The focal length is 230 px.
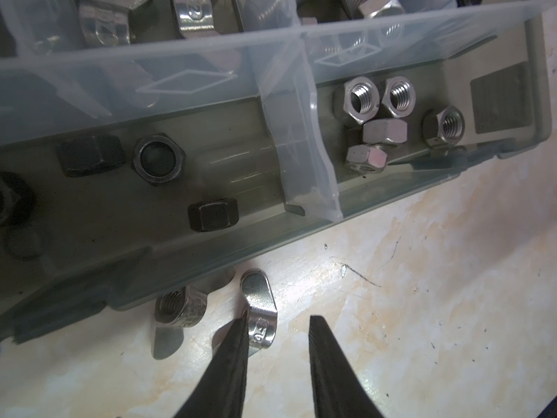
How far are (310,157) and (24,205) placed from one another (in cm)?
11.7

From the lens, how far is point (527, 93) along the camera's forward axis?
137 mm

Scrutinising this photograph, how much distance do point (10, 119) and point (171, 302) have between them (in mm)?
85

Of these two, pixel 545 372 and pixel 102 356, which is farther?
pixel 545 372

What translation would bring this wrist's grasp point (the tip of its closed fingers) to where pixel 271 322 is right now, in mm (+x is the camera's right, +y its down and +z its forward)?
(-2, 8, 28)

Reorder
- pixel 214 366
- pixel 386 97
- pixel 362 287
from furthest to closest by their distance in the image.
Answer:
pixel 362 287 > pixel 386 97 > pixel 214 366

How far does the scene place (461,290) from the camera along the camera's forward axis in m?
0.194

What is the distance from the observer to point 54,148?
0.324 feet

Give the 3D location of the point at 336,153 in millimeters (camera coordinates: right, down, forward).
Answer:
(36, -33, 145)

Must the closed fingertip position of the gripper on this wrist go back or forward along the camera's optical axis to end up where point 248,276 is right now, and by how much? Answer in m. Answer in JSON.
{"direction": "forward", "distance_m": 0.023}

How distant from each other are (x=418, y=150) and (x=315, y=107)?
0.120 m

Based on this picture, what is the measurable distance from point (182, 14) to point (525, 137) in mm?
196

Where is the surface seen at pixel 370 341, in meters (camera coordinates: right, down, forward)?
(0.065, 0.087, 0.167)

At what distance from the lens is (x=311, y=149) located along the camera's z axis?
8.8 centimetres

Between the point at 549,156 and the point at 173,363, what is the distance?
0.345m

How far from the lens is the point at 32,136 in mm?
92

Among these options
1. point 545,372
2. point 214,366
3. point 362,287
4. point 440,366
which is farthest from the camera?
point 545,372

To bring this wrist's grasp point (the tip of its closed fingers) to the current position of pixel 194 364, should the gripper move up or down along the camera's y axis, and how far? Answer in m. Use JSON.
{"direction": "down", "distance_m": 0.032}

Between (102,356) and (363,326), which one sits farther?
(363,326)

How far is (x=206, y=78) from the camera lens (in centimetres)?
8.5

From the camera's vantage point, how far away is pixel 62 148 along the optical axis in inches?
3.30

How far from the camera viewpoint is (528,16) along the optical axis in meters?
0.121

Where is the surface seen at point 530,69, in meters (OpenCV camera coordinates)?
(0.144, -0.075, 0.133)

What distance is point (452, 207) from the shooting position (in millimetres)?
183

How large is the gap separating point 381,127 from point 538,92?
94mm

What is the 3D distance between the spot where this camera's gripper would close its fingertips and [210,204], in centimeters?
5.8
